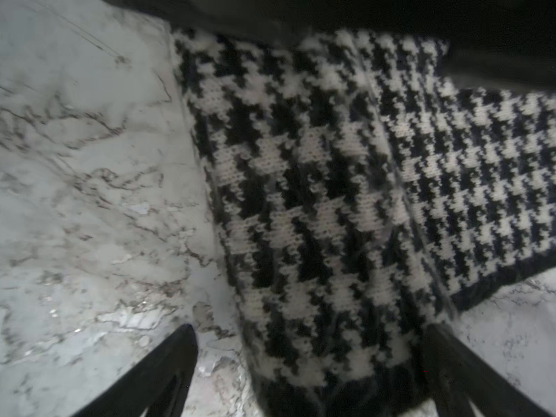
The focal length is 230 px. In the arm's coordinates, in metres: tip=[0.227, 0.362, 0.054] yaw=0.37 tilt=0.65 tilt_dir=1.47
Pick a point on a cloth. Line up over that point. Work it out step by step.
Cloth: pixel (391, 186)
Spot straight below the gripper: (305, 340)
Offset right in the picture: about 0.031 m
Offset up in the picture: about 0.059 m
Picture right, in the arm's axes = (cos(yaw), sin(yaw)) = (cos(0.37), sin(0.37)) = (0.932, 0.362)
Picture up, in the arm's axes = (-sin(yaw), cos(yaw)) = (-0.362, 0.932)
Move = offset right * picture right + offset up * picture up = 0.031 * (0.932, 0.362) + 0.059 * (-0.362, 0.932) = (0.008, 0.066) m
Target = tip + move = (0.227, 0.362) + (0.008, 0.066) = (0.235, 0.428) m
Distance to move = sqrt(0.008^2 + 0.066^2) = 0.066 m
Lined up already (within 0.02 m)? 0.066 >= 0.02, so no
